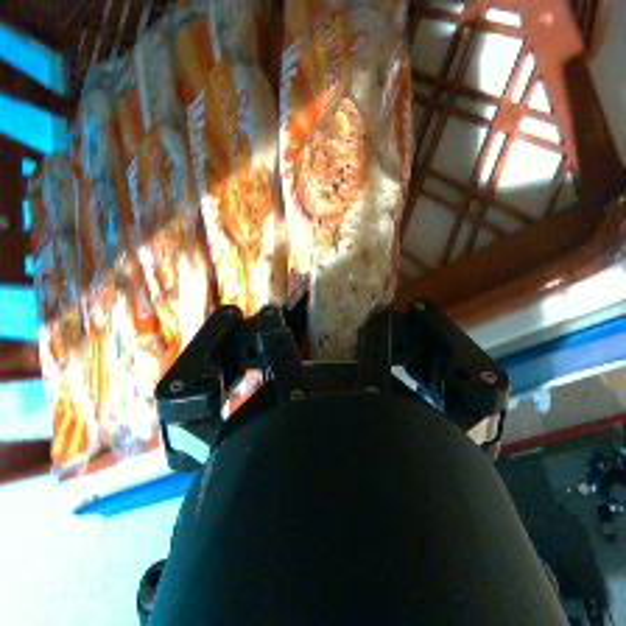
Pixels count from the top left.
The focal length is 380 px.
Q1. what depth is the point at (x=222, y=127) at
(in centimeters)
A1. 26.7

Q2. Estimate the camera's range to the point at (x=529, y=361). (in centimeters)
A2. 21.8

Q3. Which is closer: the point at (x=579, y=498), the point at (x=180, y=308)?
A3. point at (x=180, y=308)

